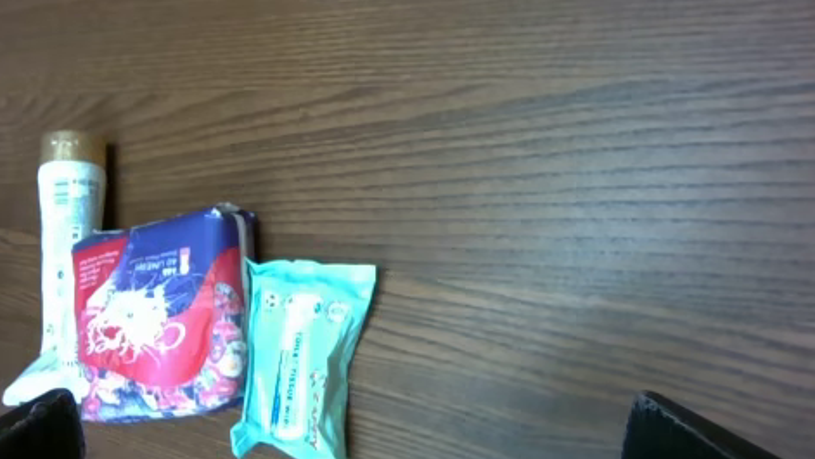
If the frame were rotated by two half-turns, where would the red-and-blue packet located at column 160, row 271 sit relative to the green packet located at column 310, row 297, right or left?
Left

Swiping the red-and-blue packet located at column 160, row 271 toward the gripper: right or left, from the camera's view?
Right

